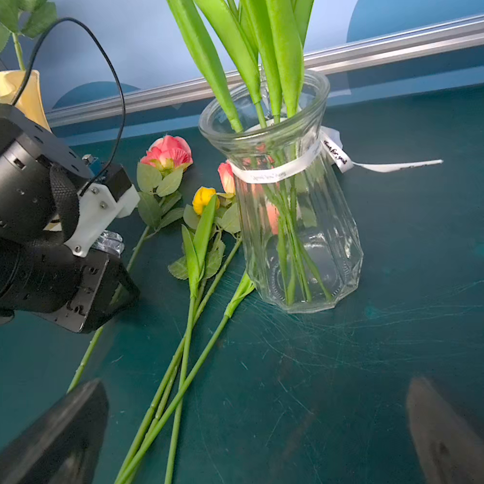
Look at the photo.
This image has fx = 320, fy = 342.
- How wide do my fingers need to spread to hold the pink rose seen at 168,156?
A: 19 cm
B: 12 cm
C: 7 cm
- C: 7 cm
